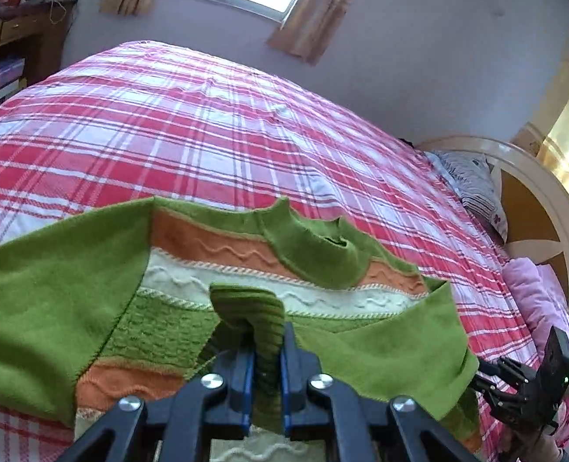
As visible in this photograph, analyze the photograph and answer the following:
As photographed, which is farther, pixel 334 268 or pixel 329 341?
pixel 334 268

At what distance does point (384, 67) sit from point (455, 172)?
3.805 ft

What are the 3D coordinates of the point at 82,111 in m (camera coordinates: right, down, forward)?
(-0.285, -0.186, 0.277)

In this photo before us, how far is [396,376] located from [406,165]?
0.914 meters

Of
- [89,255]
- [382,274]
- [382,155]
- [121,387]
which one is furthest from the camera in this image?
[382,155]

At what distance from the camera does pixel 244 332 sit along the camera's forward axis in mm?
105

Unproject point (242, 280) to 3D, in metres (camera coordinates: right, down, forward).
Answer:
(-0.035, 0.041, 0.215)

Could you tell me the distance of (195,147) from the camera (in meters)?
0.332

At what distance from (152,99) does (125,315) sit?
40.3 centimetres

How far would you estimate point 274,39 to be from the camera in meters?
1.546

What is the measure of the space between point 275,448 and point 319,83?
2.165 metres

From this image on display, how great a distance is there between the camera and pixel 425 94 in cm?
186.9

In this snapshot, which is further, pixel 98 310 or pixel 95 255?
pixel 95 255

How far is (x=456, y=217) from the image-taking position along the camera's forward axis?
820mm

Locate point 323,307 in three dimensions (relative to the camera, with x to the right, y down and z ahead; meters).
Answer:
(0.036, 0.069, 0.235)

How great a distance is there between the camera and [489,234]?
1002 mm

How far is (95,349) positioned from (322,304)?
0.189 m

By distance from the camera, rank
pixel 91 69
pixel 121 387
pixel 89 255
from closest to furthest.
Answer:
1. pixel 121 387
2. pixel 89 255
3. pixel 91 69

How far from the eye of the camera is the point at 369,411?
0.066 meters

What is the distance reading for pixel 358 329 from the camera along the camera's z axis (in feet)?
0.711

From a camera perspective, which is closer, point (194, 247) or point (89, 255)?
point (89, 255)

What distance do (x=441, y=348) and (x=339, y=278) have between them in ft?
0.501

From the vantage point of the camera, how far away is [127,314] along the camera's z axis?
0.473 ft
